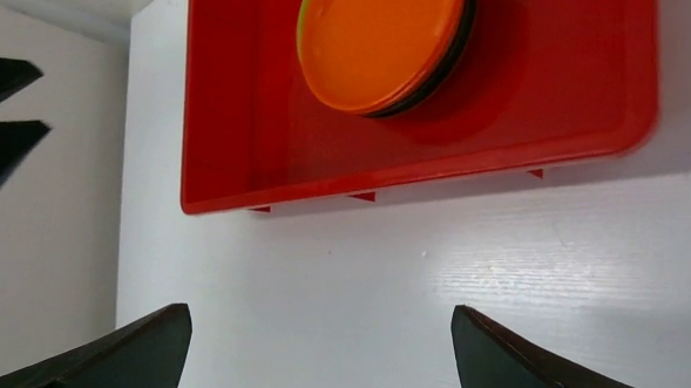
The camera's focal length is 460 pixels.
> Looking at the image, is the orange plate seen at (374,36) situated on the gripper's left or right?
right
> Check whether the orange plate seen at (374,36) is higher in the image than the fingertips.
yes
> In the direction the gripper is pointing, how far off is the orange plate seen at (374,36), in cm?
roughly 29.3 centimetres
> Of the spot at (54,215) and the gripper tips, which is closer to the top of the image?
the spot at (54,215)
